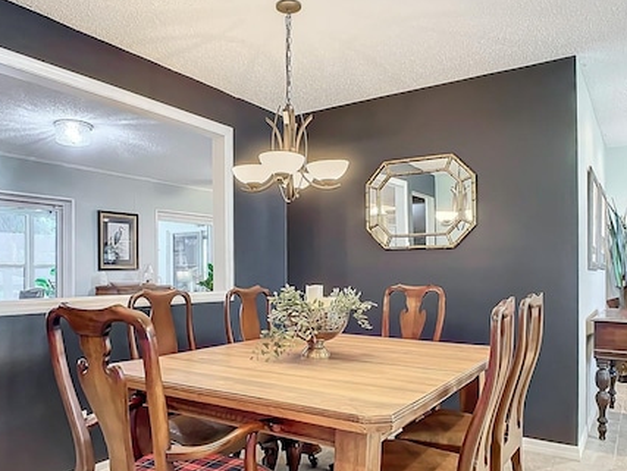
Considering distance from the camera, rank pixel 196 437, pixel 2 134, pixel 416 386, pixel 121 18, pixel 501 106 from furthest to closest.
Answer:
1. pixel 2 134
2. pixel 501 106
3. pixel 121 18
4. pixel 196 437
5. pixel 416 386

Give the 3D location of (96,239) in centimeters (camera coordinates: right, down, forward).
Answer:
(-266, 7, 619)

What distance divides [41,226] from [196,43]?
3.82 meters

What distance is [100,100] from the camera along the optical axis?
309 centimetres

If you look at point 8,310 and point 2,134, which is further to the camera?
point 2,134

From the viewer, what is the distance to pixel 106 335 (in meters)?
1.30

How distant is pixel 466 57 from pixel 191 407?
8.88 feet

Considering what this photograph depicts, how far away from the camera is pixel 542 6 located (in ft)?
8.82

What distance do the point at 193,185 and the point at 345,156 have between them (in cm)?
378

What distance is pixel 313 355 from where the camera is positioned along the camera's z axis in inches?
88.3

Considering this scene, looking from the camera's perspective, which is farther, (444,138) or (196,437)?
(444,138)

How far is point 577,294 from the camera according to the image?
10.5 ft

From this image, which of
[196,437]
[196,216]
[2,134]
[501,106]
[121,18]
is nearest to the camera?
[196,437]

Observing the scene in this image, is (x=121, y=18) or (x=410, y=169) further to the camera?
(x=410, y=169)

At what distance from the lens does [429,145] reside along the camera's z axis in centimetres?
384

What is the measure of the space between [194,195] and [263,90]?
396 centimetres

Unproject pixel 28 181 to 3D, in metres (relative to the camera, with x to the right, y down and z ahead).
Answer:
(-3.14, -0.58, 5.61)

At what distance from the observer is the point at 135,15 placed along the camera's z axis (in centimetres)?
274

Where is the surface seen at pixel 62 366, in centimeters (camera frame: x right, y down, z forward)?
(-72, 38, 142)

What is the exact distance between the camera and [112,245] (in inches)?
250

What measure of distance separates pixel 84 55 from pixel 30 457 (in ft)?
7.22

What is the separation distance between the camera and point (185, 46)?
10.2ft

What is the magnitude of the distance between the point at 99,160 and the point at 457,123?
4.04 m
